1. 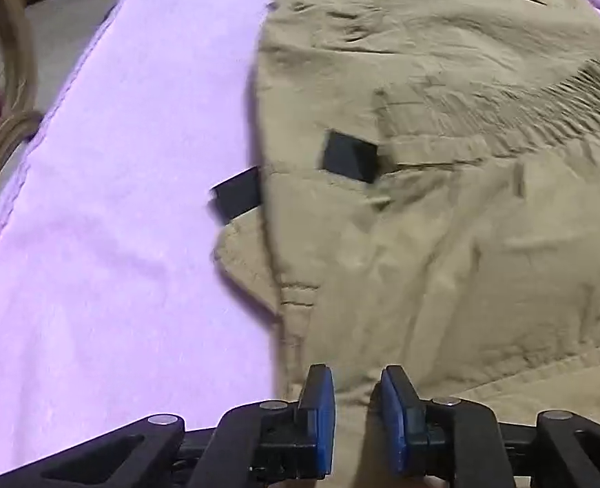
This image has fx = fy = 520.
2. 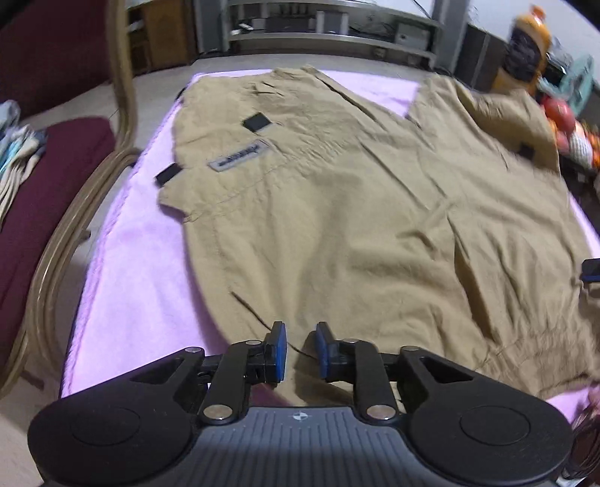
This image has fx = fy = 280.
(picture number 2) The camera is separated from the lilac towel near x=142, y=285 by 183 millimetres.
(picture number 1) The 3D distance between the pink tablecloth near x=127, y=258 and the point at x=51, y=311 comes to 43 millimetres.
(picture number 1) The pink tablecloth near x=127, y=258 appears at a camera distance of 226 millimetres.
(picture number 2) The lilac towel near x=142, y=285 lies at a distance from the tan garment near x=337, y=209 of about 157 millimetres.
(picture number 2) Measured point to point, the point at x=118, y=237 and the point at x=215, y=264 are 108 millimetres apart.
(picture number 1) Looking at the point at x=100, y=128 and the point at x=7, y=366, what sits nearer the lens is the point at x=7, y=366.
